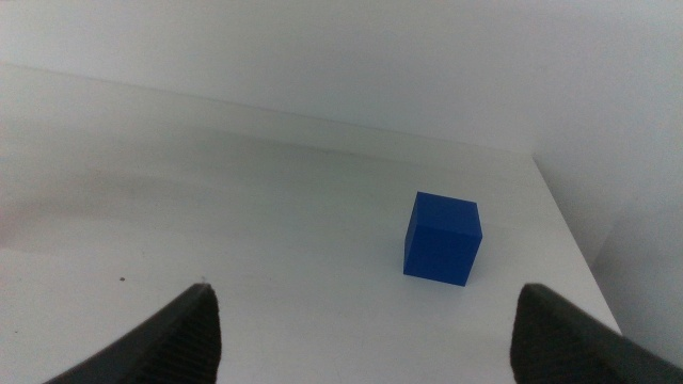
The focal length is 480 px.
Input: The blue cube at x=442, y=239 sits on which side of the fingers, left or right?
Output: Right.
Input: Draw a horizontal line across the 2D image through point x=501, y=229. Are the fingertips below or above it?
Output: Below.
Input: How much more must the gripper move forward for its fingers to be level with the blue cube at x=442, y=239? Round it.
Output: 9in.
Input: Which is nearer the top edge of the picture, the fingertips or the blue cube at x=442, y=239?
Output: The blue cube at x=442, y=239.
